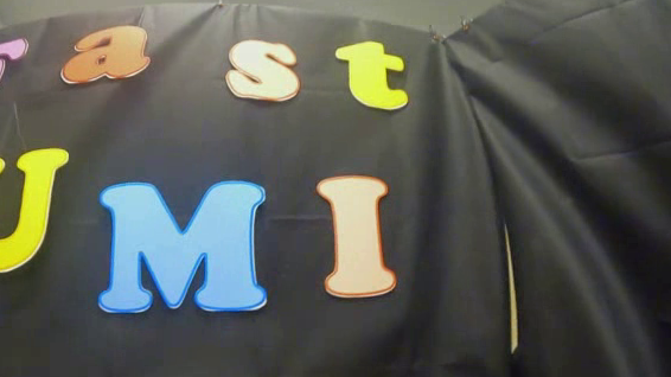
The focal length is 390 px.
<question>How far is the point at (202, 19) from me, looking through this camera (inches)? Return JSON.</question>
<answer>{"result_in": 35.5}</answer>
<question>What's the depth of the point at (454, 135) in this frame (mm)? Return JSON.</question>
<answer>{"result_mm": 982}</answer>
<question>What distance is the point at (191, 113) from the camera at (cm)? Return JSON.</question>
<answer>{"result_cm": 79.2}</answer>
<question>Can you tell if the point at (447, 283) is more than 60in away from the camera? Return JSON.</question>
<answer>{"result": false}</answer>
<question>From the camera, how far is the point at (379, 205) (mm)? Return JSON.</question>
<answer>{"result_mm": 856}</answer>
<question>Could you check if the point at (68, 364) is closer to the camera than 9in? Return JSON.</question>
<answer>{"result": false}</answer>
